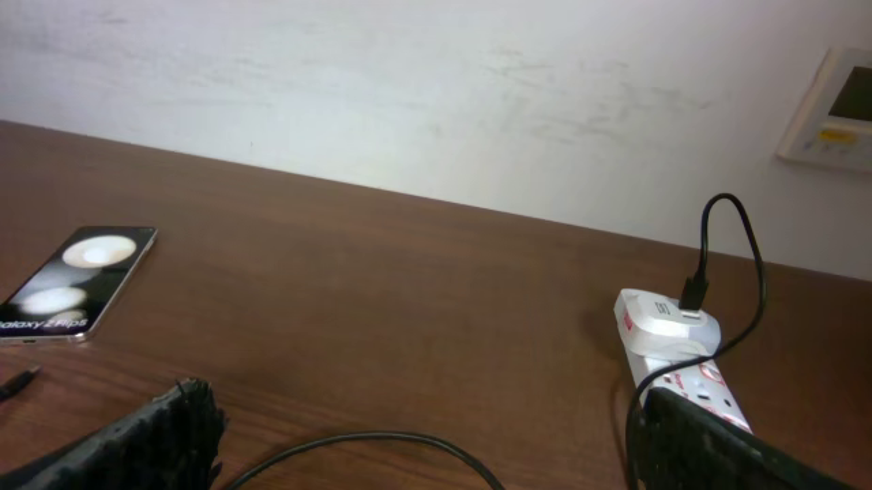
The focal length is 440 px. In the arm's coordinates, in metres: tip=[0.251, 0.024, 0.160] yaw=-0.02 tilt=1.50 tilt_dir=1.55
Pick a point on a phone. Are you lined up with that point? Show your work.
Phone: pixel (56, 306)
Where the gripper would land if lowered straight down: below the picture
Offset right in the picture ≈ -0.274 m
Offset up in the picture ≈ 0.204 m
Picture right, in the arm's axes = (cos(yaw), sin(yaw)) = (cos(-0.02), sin(-0.02)) = (1.000, -0.020)
Picture up, in the arm's axes = (-sin(yaw), cos(yaw)) = (0.020, 1.000)
Move = offset right × picture right + offset up × picture up = -0.274 × (1.000, -0.020) + 0.204 × (0.020, 1.000) = (-0.270, 0.209) m
New position = tip + move = (0.251, 0.024) + (-0.270, 0.209) = (-0.019, 0.233) m
Length of the move = √((-0.270)² + 0.209²) = 0.341 m
Lined up (within 0.02 m)? 0.341 ≥ 0.02, so no
